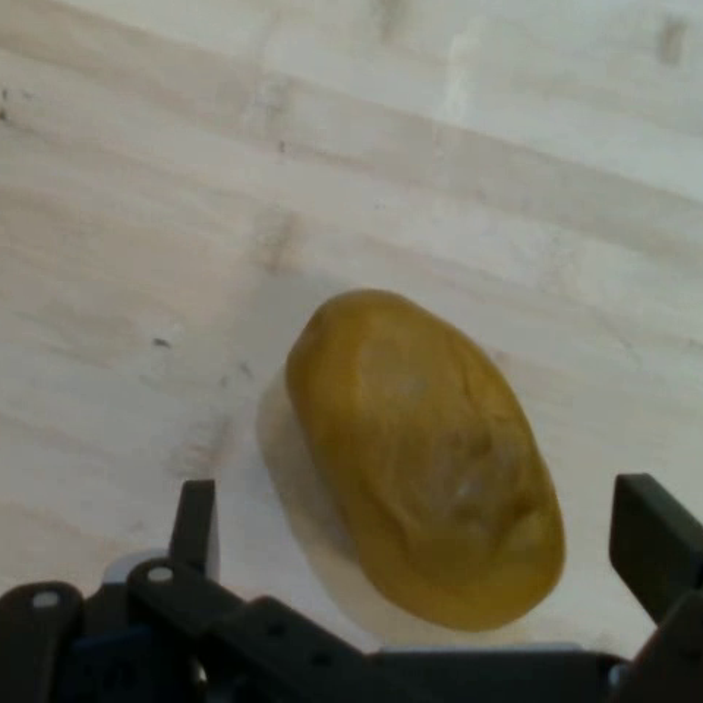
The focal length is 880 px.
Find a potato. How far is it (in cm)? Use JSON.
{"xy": [426, 454], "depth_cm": 21.3}
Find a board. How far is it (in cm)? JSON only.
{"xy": [68, 265], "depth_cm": 28.8}
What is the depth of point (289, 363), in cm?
24.5
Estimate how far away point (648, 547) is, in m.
0.16
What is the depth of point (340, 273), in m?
0.29
